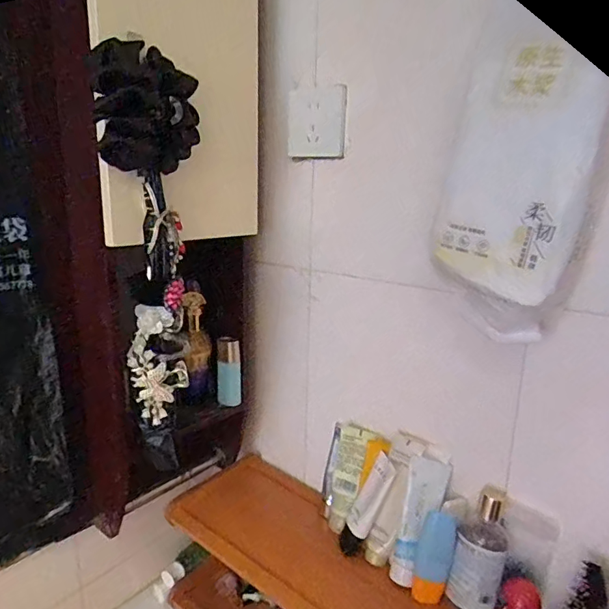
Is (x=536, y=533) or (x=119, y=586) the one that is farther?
(x=119, y=586)

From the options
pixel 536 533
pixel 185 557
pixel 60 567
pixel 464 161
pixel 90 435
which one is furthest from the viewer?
pixel 185 557

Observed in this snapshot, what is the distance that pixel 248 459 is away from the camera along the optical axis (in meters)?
0.80

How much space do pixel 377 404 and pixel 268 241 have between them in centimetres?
28.8

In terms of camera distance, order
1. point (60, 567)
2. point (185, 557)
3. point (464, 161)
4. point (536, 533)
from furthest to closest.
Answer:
point (185, 557), point (60, 567), point (536, 533), point (464, 161)

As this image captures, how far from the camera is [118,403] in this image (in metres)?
0.61

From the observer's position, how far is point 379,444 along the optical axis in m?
0.64

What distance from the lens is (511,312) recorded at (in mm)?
437

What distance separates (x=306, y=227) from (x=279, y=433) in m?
0.34

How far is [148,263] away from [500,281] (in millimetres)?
362

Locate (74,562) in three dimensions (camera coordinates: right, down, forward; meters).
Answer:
(-0.332, 0.372, 0.687)

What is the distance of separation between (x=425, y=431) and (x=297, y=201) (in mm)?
371

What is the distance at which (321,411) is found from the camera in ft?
2.42

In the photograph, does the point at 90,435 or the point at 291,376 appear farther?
the point at 291,376

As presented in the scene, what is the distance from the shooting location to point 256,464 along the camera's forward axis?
0.80 m

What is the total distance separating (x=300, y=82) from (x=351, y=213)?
184mm

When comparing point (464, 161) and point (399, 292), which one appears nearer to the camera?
point (464, 161)

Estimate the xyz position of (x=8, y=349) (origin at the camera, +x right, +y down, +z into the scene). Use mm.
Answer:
(-330, 50, 531)

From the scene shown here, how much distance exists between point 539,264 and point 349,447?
374 mm

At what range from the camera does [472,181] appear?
1.428 ft

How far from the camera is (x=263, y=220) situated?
0.70 meters

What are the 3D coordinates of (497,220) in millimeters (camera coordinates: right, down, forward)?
(169, -73, 418)

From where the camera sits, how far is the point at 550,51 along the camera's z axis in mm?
367
